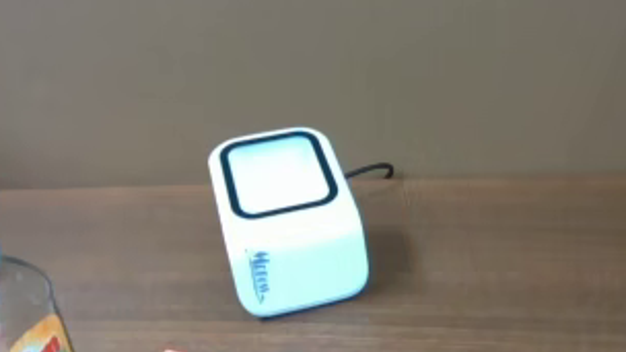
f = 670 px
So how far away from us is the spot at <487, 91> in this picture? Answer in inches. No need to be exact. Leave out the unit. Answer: 23
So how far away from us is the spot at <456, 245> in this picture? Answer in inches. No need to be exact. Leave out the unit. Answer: 19
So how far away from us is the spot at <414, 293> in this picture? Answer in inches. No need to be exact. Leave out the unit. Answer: 17
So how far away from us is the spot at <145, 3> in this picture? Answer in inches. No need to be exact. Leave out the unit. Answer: 25
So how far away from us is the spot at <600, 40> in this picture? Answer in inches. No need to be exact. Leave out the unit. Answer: 21
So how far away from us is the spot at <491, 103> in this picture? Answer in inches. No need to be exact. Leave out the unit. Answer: 23
